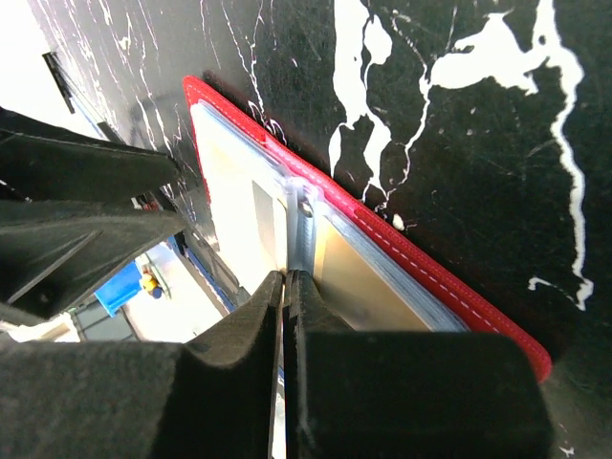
range to the point at (350, 274) - 0.114 meters
Euclidean distance the point at (350, 274) to the point at (370, 166) - 0.035 meters
depth reading for the point at (389, 318) - 0.106 meters
the point at (389, 318) to the point at (305, 154) dist - 0.056 meters
camera distance the point at (116, 221) minus the point at (243, 16) - 0.054 meters
nearest pick (the point at (509, 404), the point at (370, 166)) - the point at (509, 404)
the point at (305, 154) observed depth - 0.118 meters
